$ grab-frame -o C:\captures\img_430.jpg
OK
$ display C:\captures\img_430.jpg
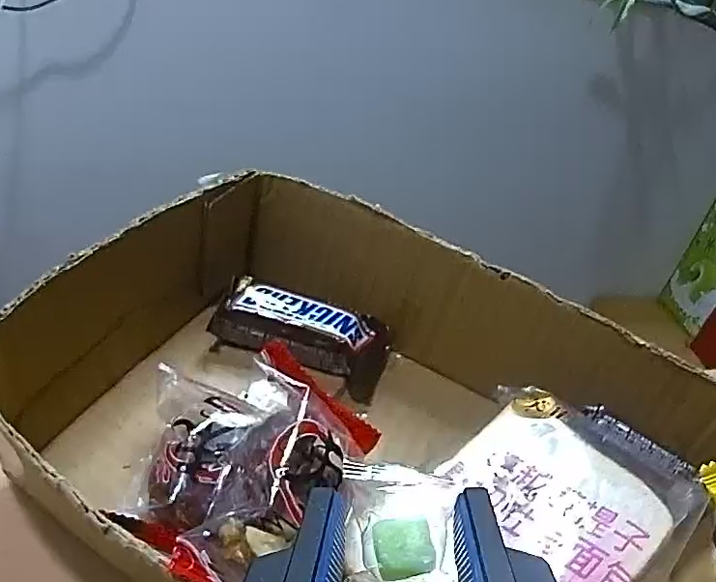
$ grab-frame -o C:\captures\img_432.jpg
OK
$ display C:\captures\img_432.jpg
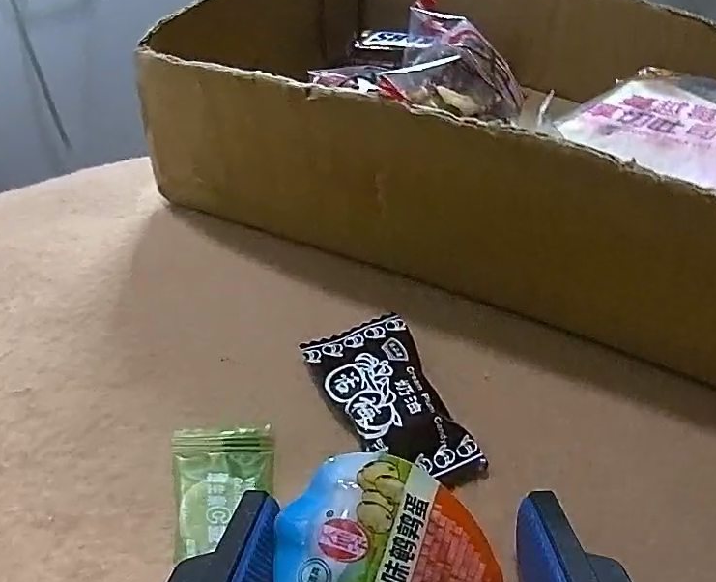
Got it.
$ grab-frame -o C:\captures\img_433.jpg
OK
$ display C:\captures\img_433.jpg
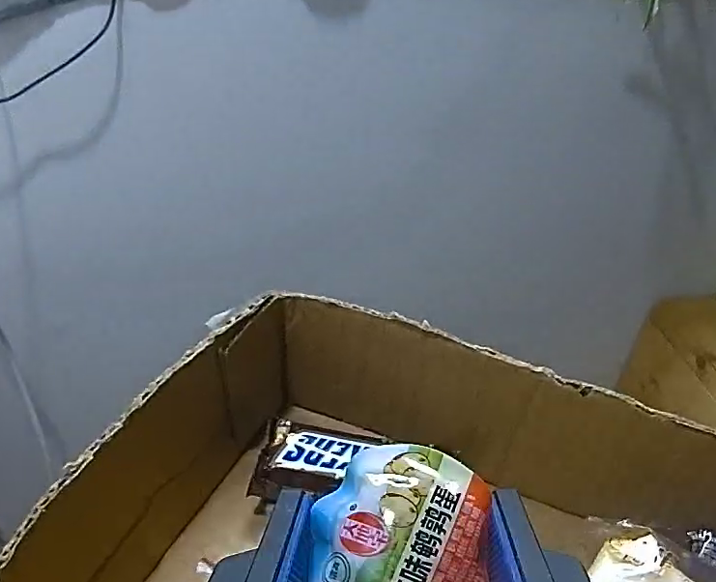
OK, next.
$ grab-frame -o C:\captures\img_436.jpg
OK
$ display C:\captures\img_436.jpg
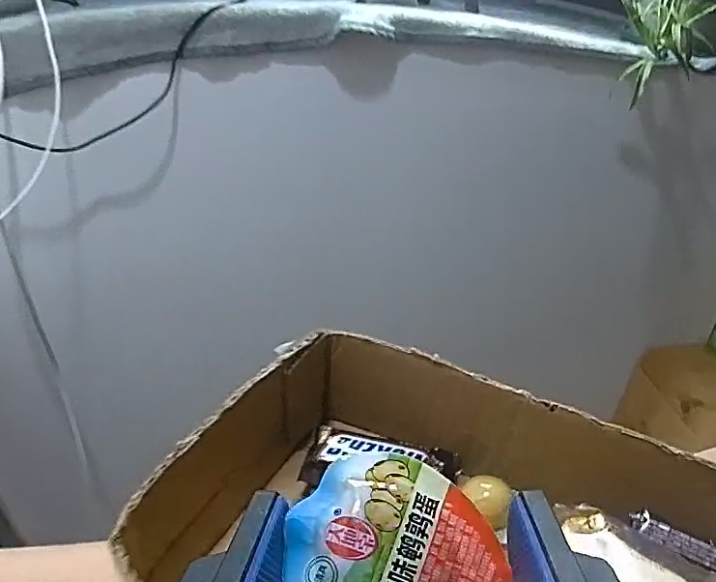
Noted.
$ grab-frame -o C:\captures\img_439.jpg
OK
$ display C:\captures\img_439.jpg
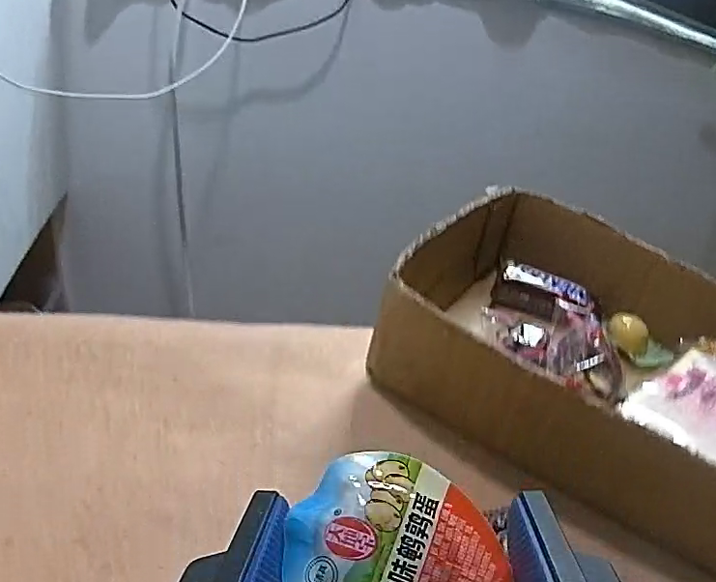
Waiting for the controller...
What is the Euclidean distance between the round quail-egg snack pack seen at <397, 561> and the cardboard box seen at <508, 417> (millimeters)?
158
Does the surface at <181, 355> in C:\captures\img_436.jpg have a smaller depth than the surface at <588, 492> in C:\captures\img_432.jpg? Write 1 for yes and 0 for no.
0
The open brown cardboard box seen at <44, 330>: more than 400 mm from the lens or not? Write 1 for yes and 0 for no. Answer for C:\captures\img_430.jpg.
0
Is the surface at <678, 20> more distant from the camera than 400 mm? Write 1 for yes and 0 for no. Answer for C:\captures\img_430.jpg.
1
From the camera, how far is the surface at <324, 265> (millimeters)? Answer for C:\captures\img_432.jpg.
184
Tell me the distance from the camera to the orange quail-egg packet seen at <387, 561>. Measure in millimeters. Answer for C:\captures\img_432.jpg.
103
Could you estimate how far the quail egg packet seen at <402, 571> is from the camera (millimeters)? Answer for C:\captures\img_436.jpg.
99
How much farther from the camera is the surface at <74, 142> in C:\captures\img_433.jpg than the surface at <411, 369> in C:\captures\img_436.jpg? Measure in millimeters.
180
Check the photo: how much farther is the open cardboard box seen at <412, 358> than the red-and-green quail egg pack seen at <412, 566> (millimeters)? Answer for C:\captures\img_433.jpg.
118
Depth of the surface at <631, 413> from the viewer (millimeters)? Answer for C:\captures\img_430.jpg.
234
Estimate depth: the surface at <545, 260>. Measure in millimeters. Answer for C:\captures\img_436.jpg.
702
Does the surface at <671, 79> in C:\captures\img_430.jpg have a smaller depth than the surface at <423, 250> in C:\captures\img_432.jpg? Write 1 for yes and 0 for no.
0
